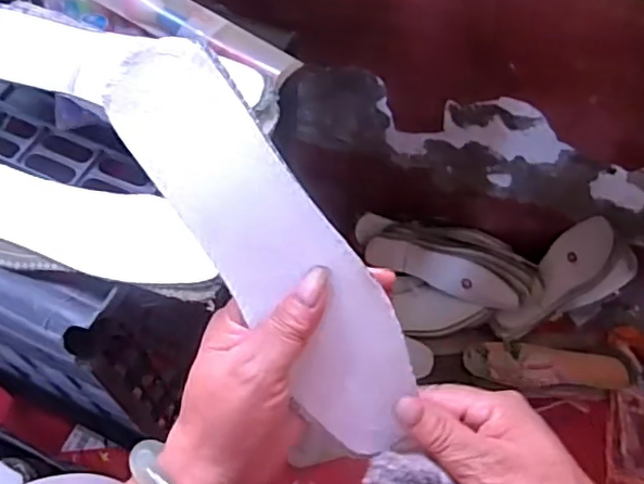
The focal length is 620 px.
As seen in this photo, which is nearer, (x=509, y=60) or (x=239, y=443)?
(x=239, y=443)

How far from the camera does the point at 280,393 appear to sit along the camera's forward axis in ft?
0.933

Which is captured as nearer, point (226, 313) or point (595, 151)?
point (226, 313)

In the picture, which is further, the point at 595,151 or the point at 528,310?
the point at 528,310

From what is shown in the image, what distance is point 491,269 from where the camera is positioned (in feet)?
2.899

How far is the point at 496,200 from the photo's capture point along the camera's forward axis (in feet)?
2.873

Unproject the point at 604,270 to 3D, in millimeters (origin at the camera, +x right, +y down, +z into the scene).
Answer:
(382, 39, 844)

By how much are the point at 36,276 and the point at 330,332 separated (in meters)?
0.239

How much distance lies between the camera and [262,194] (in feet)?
0.932

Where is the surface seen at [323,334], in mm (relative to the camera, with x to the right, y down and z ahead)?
(1, 46, 311)

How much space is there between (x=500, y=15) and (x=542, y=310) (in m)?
0.463

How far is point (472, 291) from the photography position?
900mm

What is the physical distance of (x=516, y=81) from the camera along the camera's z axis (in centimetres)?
69.4

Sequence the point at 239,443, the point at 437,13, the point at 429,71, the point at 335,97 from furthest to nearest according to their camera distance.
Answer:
the point at 335,97 > the point at 429,71 > the point at 437,13 > the point at 239,443

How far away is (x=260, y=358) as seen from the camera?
0.279 meters

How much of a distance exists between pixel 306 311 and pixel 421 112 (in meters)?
0.538

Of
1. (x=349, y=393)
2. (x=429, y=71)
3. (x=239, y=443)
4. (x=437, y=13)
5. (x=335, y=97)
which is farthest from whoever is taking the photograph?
(x=335, y=97)

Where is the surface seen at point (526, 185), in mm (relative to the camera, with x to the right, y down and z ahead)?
(270, -75, 825)

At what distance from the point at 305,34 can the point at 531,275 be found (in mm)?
464

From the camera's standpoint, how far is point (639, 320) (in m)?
0.955

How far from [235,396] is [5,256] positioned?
0.251 meters

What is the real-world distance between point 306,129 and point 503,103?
27.3 cm

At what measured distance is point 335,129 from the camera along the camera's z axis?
85.6cm
